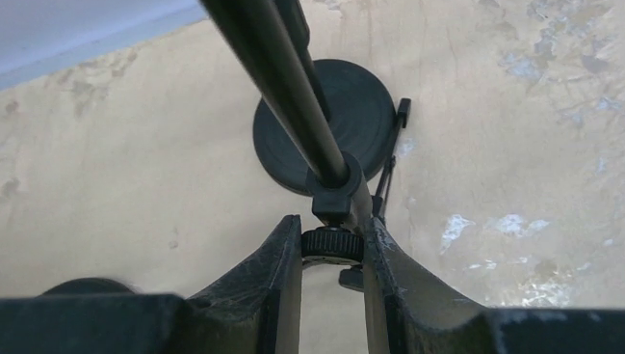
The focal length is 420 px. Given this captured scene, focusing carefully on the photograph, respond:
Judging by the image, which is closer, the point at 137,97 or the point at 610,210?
the point at 610,210

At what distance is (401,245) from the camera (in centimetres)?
28.2

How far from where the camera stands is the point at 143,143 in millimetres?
353

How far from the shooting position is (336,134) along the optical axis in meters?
0.300

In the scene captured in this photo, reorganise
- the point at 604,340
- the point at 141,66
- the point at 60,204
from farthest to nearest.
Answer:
the point at 141,66
the point at 60,204
the point at 604,340

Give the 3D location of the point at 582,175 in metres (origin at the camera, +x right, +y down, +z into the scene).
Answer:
(0.183, -0.001, 0.271)

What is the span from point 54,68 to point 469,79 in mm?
374

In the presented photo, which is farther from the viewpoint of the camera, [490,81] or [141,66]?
[141,66]

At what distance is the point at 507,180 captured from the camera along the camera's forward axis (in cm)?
28.1

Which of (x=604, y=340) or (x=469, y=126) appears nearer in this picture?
(x=604, y=340)

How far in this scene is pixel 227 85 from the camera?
1.164ft

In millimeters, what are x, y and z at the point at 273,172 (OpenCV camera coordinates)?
(-28, -4, 308)

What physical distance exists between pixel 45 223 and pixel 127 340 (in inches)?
14.44

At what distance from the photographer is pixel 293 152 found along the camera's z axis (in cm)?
30.5

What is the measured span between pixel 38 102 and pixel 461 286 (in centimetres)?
39.3

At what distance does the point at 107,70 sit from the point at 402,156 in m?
0.276

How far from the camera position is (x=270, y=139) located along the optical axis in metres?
0.312

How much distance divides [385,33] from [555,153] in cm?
16.1

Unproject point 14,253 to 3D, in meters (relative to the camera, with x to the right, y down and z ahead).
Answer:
(-0.236, 0.060, 0.343)

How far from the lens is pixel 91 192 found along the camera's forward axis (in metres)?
0.347

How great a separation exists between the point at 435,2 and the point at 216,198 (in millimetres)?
239

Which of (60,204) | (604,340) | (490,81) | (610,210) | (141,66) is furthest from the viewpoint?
(141,66)

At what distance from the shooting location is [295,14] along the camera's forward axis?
0.650ft
